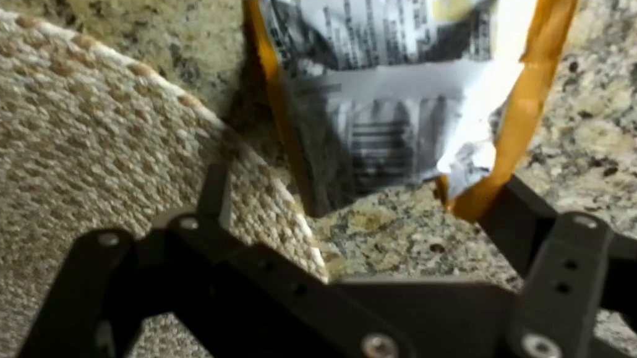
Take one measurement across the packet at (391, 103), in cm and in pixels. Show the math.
Actual size ≈ 9.9 cm
Endpoints: (274, 119), (552, 83)
Size in pixels = √((552 - 274)² + (119 - 83)²) = 280 px
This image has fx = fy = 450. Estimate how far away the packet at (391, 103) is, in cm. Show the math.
Distance from the camera = focal length × actual size / size in pixels = 450 × 9.9 / 280 = 15.9 cm
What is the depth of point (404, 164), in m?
0.148
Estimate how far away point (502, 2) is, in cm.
14.5
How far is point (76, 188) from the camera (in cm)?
25.0
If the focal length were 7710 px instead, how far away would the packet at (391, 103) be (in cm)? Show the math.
Distance from the camera = focal length × actual size / size in pixels = 7710 × 9.9 / 280 = 272.6 cm
